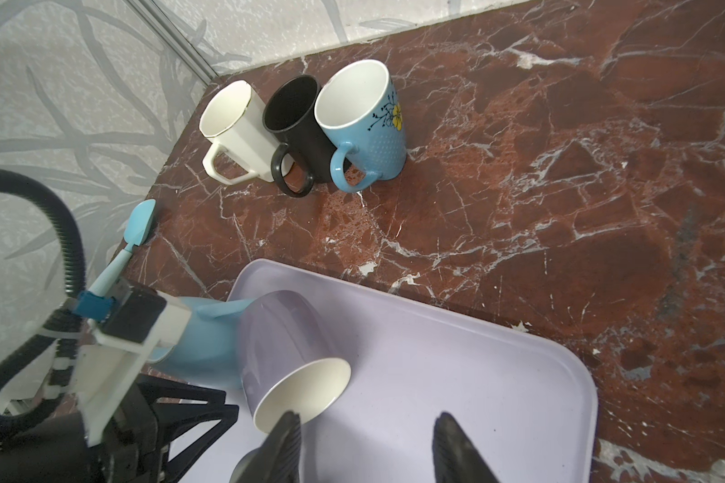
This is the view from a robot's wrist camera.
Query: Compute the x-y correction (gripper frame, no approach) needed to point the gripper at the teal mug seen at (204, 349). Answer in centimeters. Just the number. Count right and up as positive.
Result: [-14.0, -11.3]
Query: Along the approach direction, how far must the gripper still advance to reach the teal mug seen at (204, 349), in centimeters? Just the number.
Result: 15.1
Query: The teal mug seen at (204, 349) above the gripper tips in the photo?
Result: yes
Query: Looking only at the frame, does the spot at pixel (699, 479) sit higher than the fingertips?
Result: no
